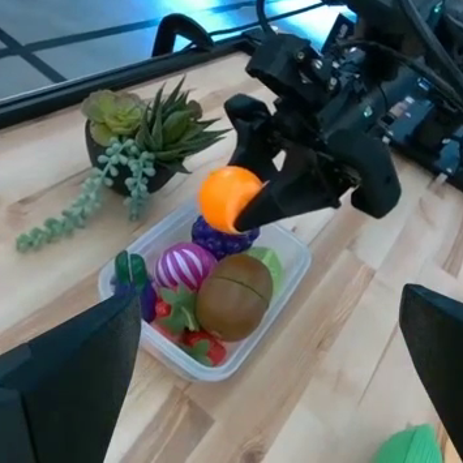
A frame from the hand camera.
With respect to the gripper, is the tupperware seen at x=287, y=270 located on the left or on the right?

right

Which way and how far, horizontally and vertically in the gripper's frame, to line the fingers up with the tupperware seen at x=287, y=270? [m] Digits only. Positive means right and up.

(0.043, -0.113)

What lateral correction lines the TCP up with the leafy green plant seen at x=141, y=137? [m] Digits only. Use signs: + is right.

-0.093

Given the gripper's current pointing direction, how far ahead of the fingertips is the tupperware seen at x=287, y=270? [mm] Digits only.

264

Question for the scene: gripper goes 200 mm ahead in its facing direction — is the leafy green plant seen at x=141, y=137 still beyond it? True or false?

True.

